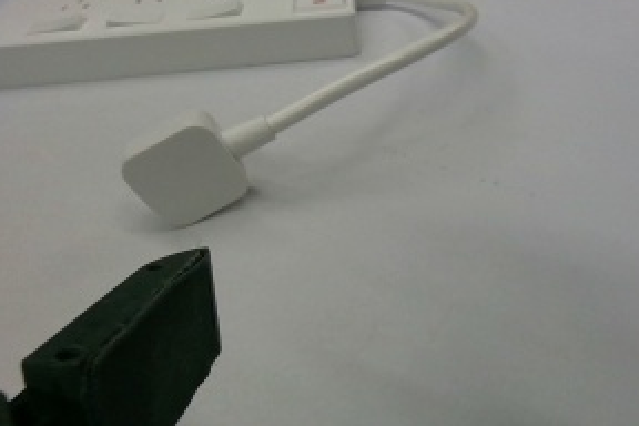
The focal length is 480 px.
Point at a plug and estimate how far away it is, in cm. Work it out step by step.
Position in the image: (183, 167)
Opposite edges: (138, 195), (267, 126)
Size in pixels = sqrt((267 - 138)^2 + (195 - 126)^2) = 146 px
True size ≈ 5.2 cm
Depth = focal length * true size / size in pixels = 480 * 5.2 / 146 = 17.1 cm
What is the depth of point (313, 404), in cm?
13.6
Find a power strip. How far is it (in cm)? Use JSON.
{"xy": [229, 18], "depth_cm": 25.8}
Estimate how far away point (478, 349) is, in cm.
14.5
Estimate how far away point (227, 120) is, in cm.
23.5
